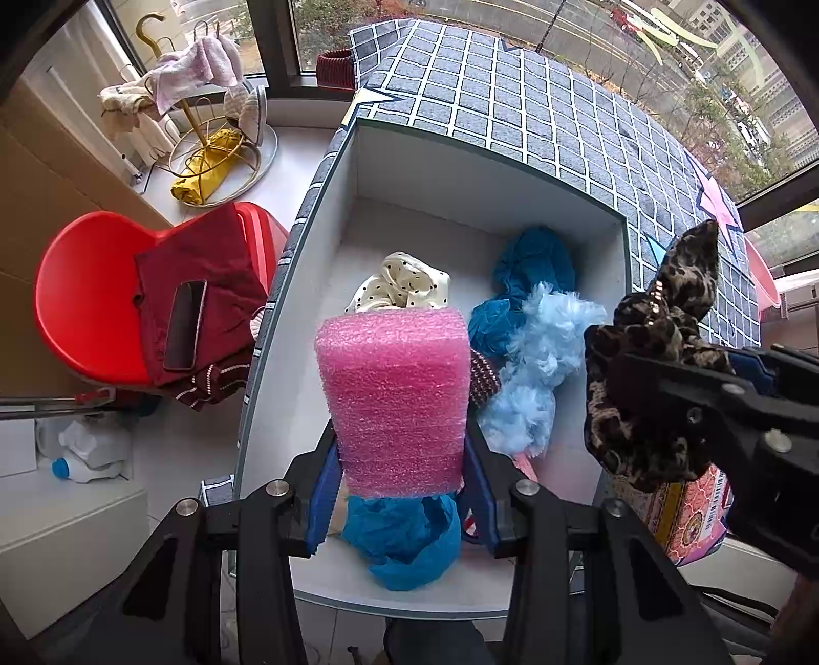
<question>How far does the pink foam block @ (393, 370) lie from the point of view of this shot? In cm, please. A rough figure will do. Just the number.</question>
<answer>8</answer>
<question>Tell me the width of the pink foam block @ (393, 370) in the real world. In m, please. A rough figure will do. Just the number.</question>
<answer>0.04</answer>
